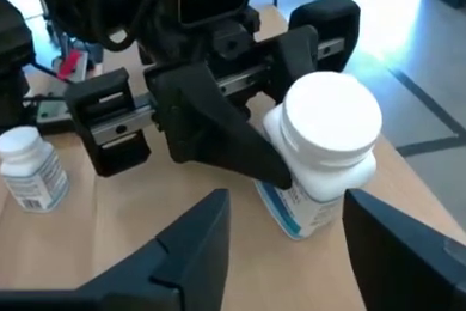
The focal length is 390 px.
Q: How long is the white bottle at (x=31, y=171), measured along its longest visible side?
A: roughly 9.1 cm
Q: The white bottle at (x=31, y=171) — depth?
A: roughly 37.8 cm
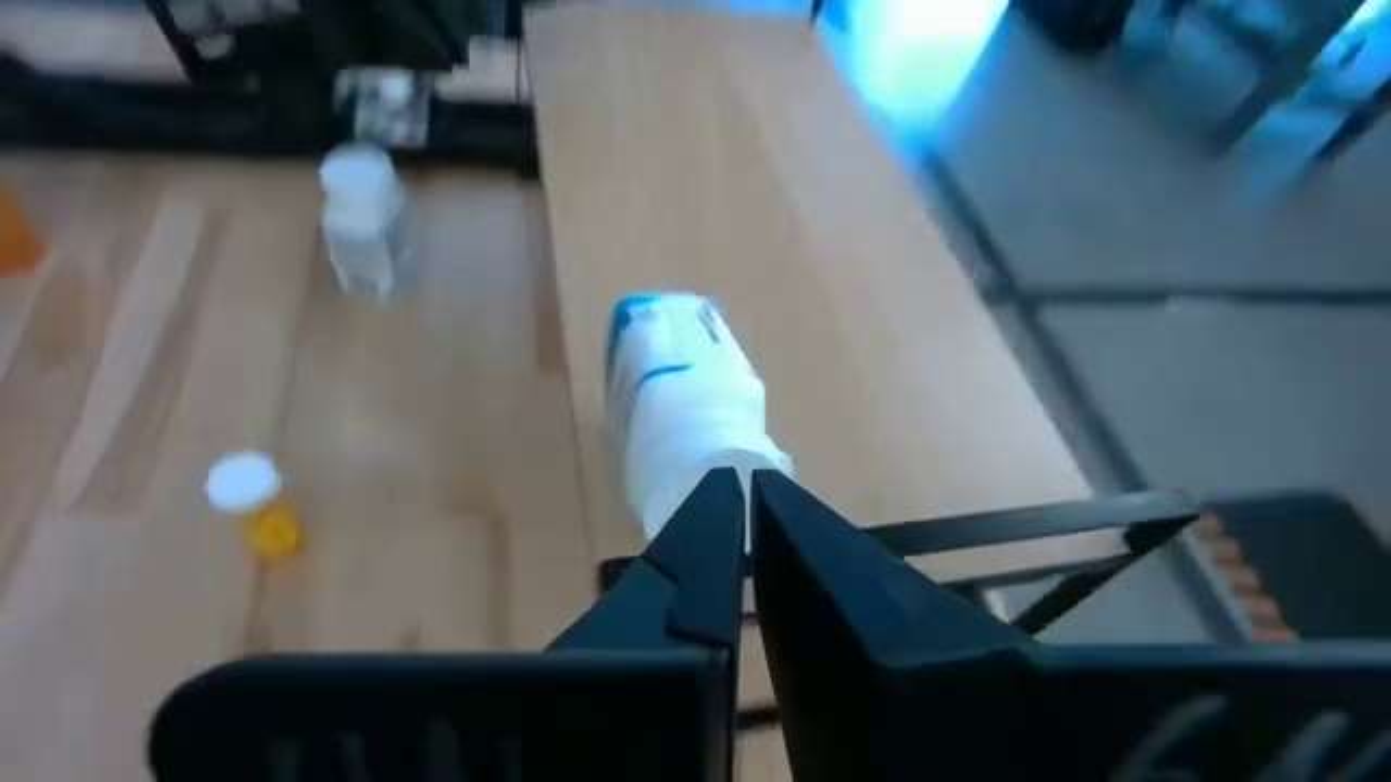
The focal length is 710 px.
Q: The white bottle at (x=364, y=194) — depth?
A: roughly 39.6 cm
